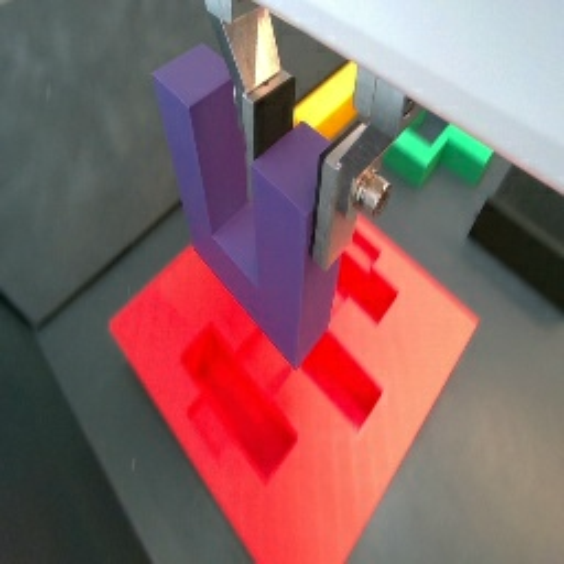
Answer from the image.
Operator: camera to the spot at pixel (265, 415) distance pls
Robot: 31.0 cm.
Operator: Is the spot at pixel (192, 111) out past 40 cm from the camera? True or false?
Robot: False.
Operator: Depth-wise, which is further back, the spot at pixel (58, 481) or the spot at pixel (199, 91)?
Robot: The spot at pixel (58, 481).
